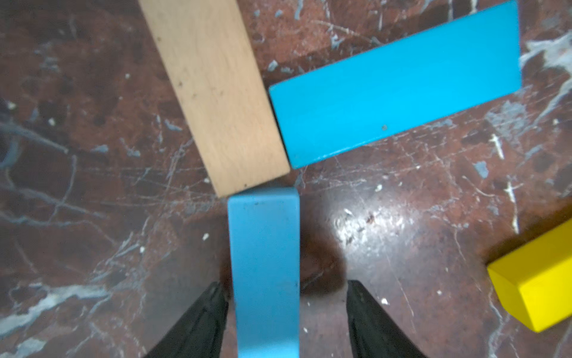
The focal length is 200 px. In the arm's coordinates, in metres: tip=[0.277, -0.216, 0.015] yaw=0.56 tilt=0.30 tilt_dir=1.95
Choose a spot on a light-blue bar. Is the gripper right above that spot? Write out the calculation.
Light-blue bar: at (264, 272)
Spot straight below the gripper: (284, 291)
Gap right in the picture ~ -0.009 m
Gap up in the picture ~ 0.014 m
Picture right, in the arm's axes = (cos(yaw), sin(yaw)) = (cos(0.56), sin(0.56)) = (0.847, 0.531)
Picture up, in the arm's axes = (-sin(yaw), cos(yaw)) = (-0.531, 0.847)
Move = gap right * picture right + gap up * picture up = -0.009 * (0.847, 0.531) + 0.014 * (-0.531, 0.847) = (-0.015, 0.007) m
Target = tip + move = (0.277, -0.216) + (-0.015, 0.007) = (0.262, -0.209) m
Distance to move = sqrt((-0.015)**2 + 0.007**2) = 0.017 m
Lined up (within 0.02 m)? 0.017 < 0.02, so yes
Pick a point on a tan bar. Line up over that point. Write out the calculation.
Tan bar: at (213, 93)
Spot straight below the gripper: (284, 291)
Gap right in the picture ~ -0.025 m
Gap up in the picture ~ 0.081 m
Picture right, in the arm's axes = (cos(yaw), sin(yaw)) = (cos(0.56), sin(0.56)) = (0.847, 0.531)
Picture up, in the arm's axes = (-sin(yaw), cos(yaw)) = (-0.531, 0.847)
Move = gap right * picture right + gap up * picture up = -0.025 * (0.847, 0.531) + 0.081 * (-0.531, 0.847) = (-0.064, 0.055) m
Target = tip + move = (0.277, -0.216) + (-0.064, 0.055) = (0.213, -0.161) m
Distance to move = sqrt((-0.064)**2 + 0.055**2) = 0.084 m
Lined up already (within 0.02 m)? 0.084 >= 0.02, so no
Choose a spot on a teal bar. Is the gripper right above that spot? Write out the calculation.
Teal bar: at (393, 86)
Spot straight below the gripper: (284, 291)
Gap right in the picture ~ 0.039 m
Gap up in the picture ~ 0.083 m
Picture right, in the arm's axes = (cos(yaw), sin(yaw)) = (cos(0.56), sin(0.56)) = (0.847, 0.531)
Picture up, in the arm's axes = (-sin(yaw), cos(yaw)) = (-0.531, 0.847)
Move = gap right * picture right + gap up * picture up = 0.039 * (0.847, 0.531) + 0.083 * (-0.531, 0.847) = (-0.011, 0.091) m
Target = tip + move = (0.277, -0.216) + (-0.011, 0.091) = (0.266, -0.125) m
Distance to move = sqrt((-0.011)**2 + 0.091**2) = 0.092 m
Lined up (within 0.02 m)? 0.092 >= 0.02, so no
